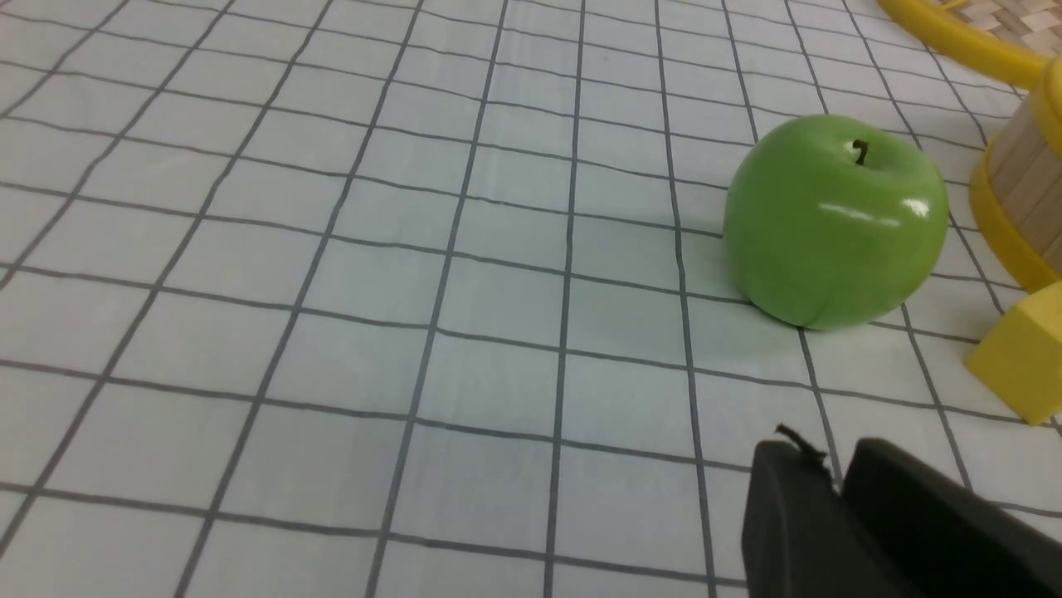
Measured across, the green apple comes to 3.0 in.
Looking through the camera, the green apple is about 10.3 in away.
